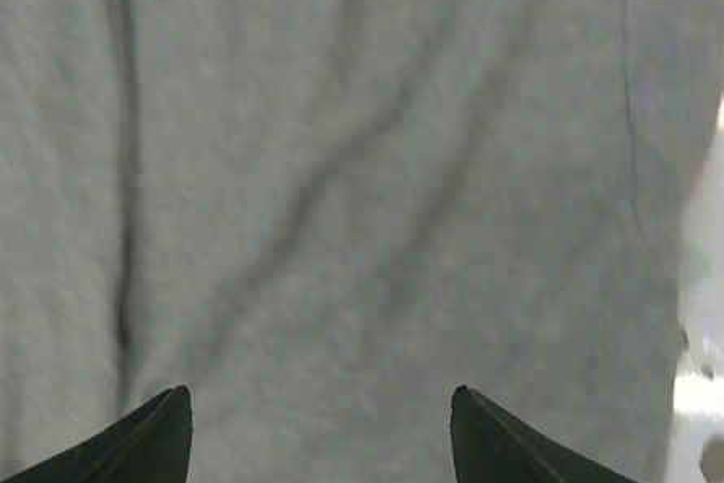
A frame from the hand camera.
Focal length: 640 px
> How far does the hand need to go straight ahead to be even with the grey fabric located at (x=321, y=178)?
123 millimetres
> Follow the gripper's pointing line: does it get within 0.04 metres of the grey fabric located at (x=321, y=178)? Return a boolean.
True
